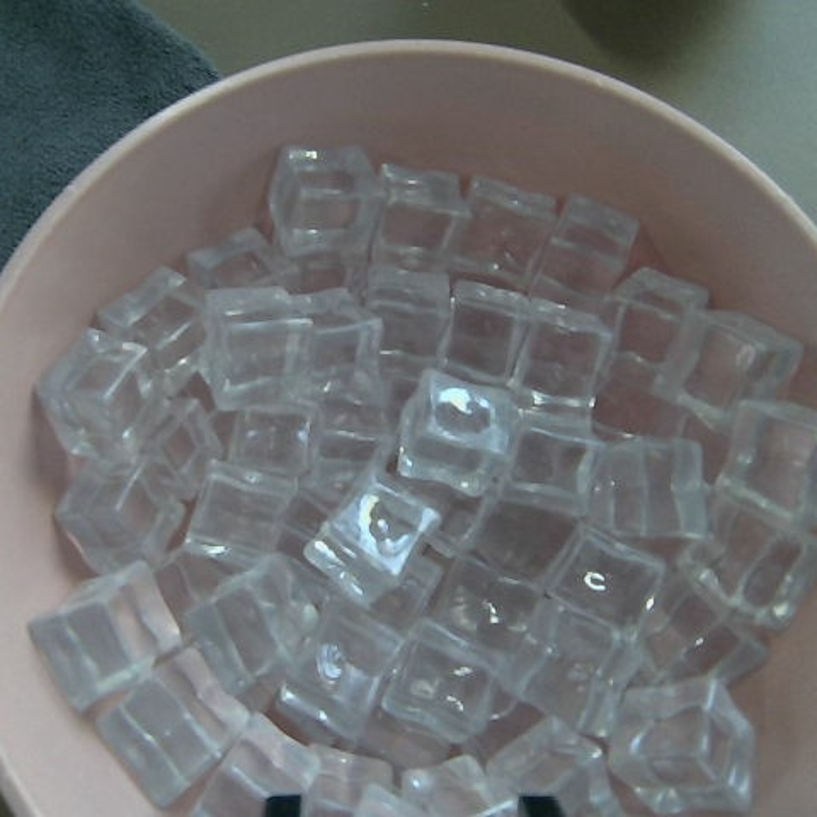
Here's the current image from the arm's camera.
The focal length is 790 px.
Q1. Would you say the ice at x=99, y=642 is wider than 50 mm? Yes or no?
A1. no

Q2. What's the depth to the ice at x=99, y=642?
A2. 17.1 cm

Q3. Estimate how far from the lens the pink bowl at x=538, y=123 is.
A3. 19.9 cm

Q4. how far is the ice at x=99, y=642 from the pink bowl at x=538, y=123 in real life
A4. 16.2 cm

